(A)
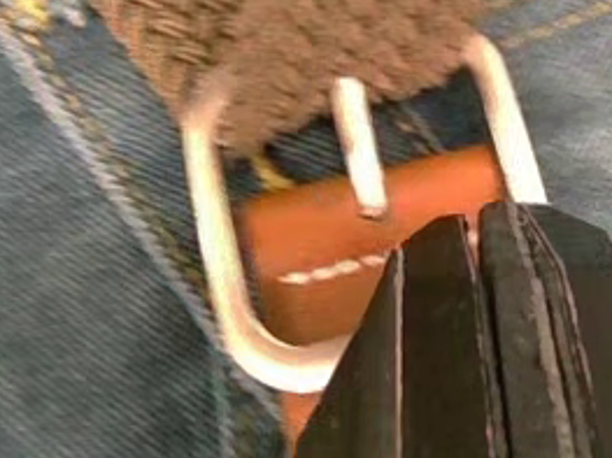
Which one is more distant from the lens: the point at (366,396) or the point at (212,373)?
The point at (212,373).
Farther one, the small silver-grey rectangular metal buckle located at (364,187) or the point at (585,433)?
The small silver-grey rectangular metal buckle located at (364,187).
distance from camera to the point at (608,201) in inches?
Approx. 4.3 inches.
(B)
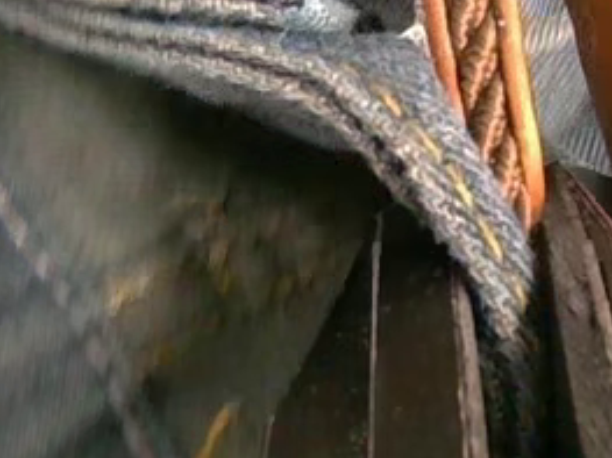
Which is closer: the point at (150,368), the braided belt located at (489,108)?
The braided belt located at (489,108).
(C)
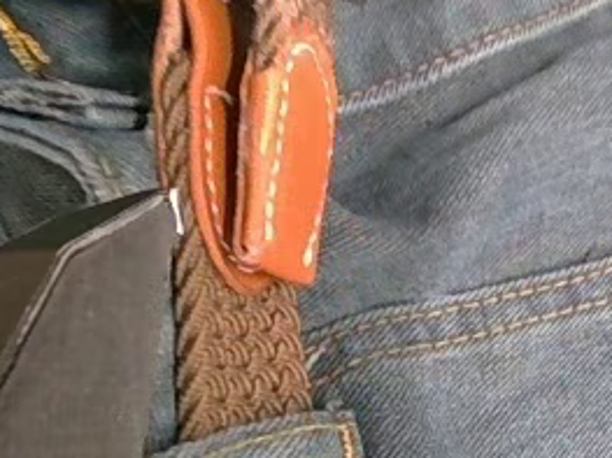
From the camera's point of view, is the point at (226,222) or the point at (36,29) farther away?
The point at (36,29).
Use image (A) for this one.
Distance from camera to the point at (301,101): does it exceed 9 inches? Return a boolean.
False
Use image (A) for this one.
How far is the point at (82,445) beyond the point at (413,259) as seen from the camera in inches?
Approx. 1.3 inches.
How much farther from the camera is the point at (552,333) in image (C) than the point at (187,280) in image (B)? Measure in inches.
3.0 inches.
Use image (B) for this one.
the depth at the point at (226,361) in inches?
Approx. 4.6 inches.
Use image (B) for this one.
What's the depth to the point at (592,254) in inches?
Approx. 2.9 inches.
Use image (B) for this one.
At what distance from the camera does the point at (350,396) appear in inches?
Approx. 2.5 inches.
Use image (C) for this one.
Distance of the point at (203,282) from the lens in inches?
Approx. 5.3 inches.
